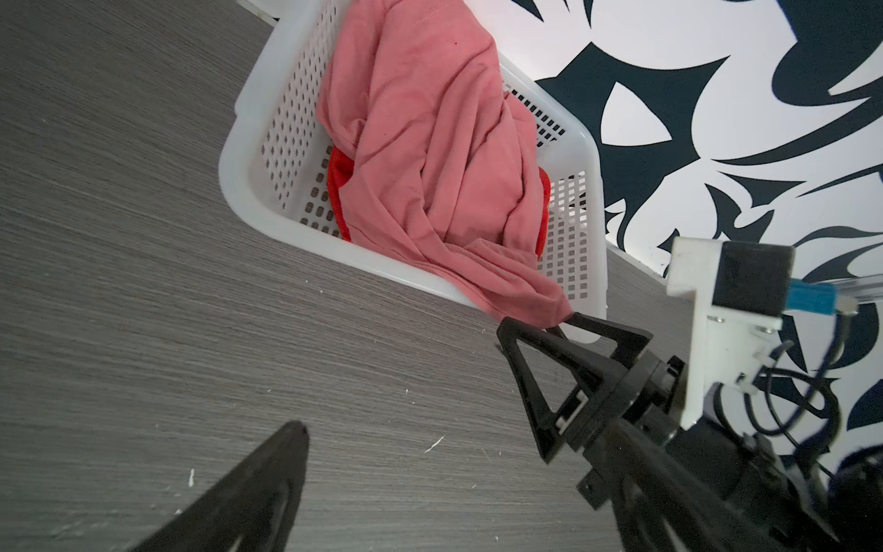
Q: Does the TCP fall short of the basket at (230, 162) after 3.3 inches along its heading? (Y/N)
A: Y
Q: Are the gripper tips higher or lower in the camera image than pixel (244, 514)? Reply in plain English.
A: The gripper tips are higher in the camera image.
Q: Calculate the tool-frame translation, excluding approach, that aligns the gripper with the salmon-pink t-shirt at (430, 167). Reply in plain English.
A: 0.6 inches to the left and 1.4 inches up in the gripper's own frame.
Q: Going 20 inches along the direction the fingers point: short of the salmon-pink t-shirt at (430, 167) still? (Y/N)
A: N
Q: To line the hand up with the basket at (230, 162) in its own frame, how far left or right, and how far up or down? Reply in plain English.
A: In the tool frame, pointing the fingers straight at the basket at (230, 162) calls for a shift of 4.8 inches to the left and 2.3 inches up.
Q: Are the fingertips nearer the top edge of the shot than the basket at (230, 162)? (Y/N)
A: N.
